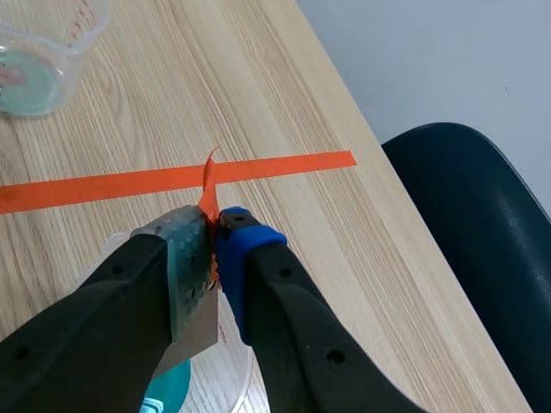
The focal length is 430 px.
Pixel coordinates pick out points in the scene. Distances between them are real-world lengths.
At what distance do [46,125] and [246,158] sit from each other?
168 mm

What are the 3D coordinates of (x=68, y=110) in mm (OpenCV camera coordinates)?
(-158, -73, 315)

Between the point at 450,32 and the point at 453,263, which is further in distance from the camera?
the point at 450,32

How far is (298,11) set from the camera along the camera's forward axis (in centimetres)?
58.0

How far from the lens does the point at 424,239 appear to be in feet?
1.575

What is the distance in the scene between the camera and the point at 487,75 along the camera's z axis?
0.985 m

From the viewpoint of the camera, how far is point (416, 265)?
0.449m

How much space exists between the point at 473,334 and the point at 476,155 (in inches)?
8.29

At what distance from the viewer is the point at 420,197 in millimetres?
530

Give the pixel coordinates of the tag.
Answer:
(210, 185)

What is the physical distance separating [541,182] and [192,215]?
1.350m

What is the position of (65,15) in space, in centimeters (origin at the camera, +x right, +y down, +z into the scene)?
(-15.0, -13.7, 29.5)

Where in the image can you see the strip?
(196, 316)

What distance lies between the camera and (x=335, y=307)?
0.361 metres

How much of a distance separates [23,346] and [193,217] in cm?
6.1

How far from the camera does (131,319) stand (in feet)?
0.273

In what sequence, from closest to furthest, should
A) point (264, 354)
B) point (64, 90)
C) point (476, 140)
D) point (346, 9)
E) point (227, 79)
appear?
1. point (264, 354)
2. point (64, 90)
3. point (227, 79)
4. point (476, 140)
5. point (346, 9)

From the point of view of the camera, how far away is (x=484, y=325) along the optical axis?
48.7cm

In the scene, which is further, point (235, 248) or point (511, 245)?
point (511, 245)
